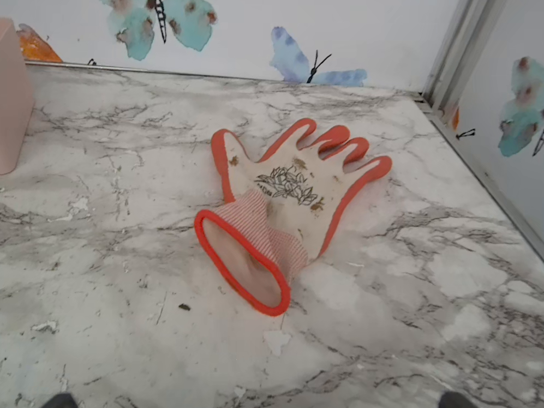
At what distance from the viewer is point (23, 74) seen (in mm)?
310

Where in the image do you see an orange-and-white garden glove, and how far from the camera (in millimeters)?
(287, 189), 276 millimeters

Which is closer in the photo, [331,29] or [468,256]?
[468,256]

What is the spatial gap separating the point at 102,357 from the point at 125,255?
0.065 metres

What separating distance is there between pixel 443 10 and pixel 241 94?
0.268 meters

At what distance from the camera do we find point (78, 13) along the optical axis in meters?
0.408

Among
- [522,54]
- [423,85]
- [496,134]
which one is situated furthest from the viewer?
[423,85]

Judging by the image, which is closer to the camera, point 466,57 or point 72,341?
point 72,341

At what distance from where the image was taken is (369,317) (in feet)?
0.753

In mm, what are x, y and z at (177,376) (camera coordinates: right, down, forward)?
(-49, 82, 184)

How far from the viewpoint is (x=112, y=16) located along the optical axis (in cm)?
41.6

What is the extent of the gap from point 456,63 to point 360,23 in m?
0.133

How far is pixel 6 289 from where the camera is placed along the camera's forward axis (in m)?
0.201

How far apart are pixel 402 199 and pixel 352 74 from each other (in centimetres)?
23.7

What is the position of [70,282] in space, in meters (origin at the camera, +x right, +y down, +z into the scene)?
(-0.121, 0.044, 0.211)

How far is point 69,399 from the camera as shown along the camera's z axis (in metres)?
0.089

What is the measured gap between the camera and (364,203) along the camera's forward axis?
1.007ft

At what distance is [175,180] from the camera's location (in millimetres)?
292
